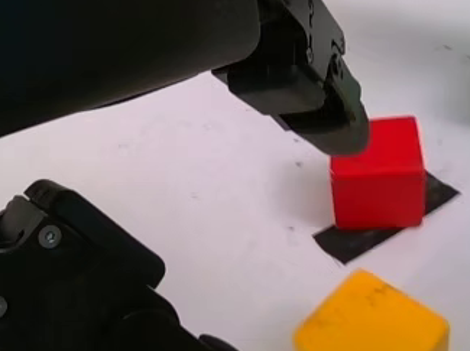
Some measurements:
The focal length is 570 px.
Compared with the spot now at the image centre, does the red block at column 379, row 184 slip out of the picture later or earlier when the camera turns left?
earlier
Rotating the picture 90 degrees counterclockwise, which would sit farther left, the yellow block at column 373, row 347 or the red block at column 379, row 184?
the red block
